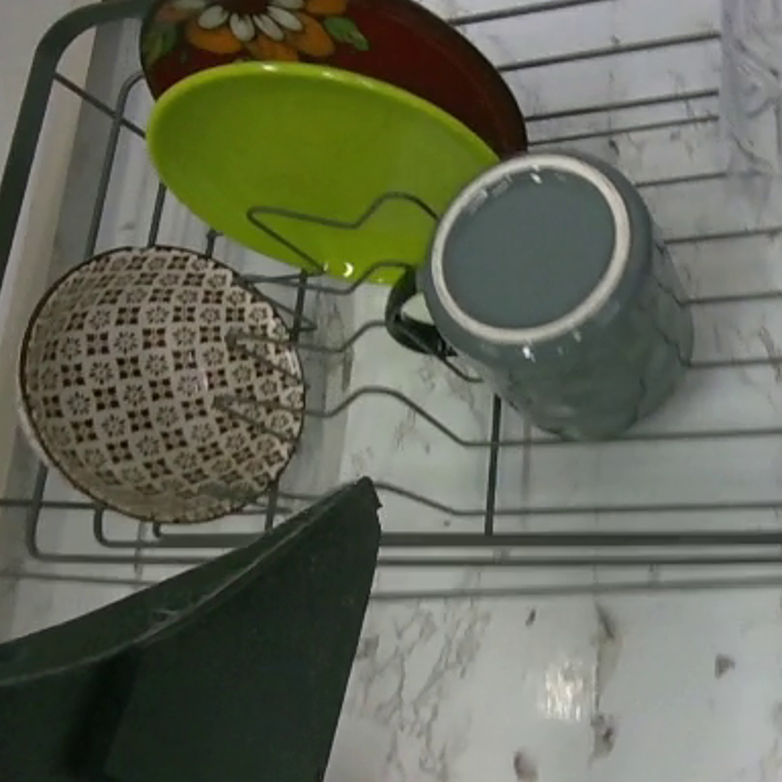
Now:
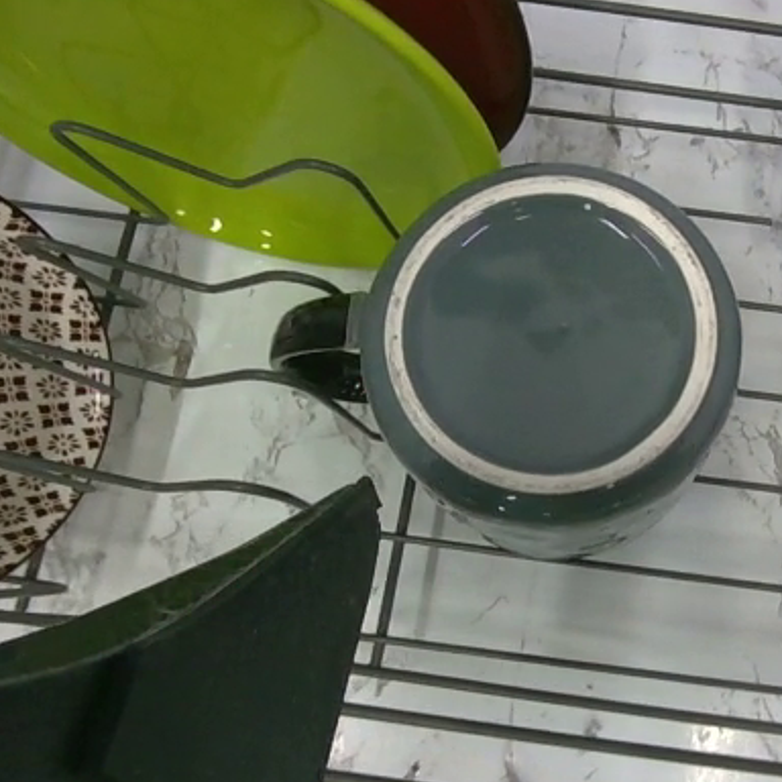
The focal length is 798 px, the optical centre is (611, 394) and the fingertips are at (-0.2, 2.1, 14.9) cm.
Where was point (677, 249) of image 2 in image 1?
[598, 183]
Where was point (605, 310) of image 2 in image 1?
[559, 228]
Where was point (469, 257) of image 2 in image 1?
[476, 217]
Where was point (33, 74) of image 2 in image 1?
[233, 185]
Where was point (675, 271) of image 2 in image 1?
[599, 195]
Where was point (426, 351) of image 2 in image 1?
[457, 275]
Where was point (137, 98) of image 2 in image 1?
[289, 183]
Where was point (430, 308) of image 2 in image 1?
[457, 251]
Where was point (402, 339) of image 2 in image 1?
[442, 272]
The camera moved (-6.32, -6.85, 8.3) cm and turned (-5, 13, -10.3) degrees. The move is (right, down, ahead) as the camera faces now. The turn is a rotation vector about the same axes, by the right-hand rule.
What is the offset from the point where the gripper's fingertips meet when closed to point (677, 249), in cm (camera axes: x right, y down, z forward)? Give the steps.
Match in image 1: (598, 183)
Lens distortion: small
Without the rotation = (598, 183) rotated by (5, -13, 10.3) degrees = (458, 85)
Disparity in x = 458 - 677 = -219 px
Pixels from centre = 458 - 611 = -153 px
Depth = (focal length · move right - pixels from centre · move ahead) / disparity = (798 · (-6.32) - (-153) · 8.3) / (-219) = (-5043.36 - (-1269.9)) / (-219) = -3773.46 / (-219) = 17.2 cm
Right of the camera = (x - centre x) · depth / focal length = (677 - 611) · 17.2 / 798 = 1.4 cm
Down from the camera = (y - centre y) · depth / focal length = (249 - 394) · 17.2 / 798 = -3.1 cm
Offset = (right, down, depth) - fingertips = (1.4, -3.1, 17.2) - (-0.2, 2.1, 14.9) = (1.6, -5.2, 2.3) cm
If I closed now, would that point be between the fingertips? no
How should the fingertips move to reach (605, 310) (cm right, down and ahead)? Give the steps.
Match in image 1: (559, 228)
Lens distortion: small
Without the rotation = (559, 228) rotated by (5, -13, 10.3) degrees = (408, 122)
Disparity in x = 408 - 605 = -197 px
Pixels from centre = 408 - 611 = -203 px
Depth = (focal length · move right - pixels from centre · move ahead) / disparity = (798 · (-6.32) - (-203) · 8.3) / (-197) = (-5043.36 - (-1684.9)) / (-197) = -3358.46 / (-197) = 17.0 cm
Right of the camera = (x - centre x) · depth / focal length = (605 - 611) · 17.0 / 798 = -0.1 cm
Down from the camera = (y - centre y) · depth / focal length = (310 - 394) · 17.0 / 798 = -1.8 cm
Offset = (right, down, depth) - fingertips = (-0.1, -1.8, 17.0) - (-0.2, 2.1, 14.9) = (0.1, -3.9, 2.1) cm
If I closed now, would that point be between the fingertips? no
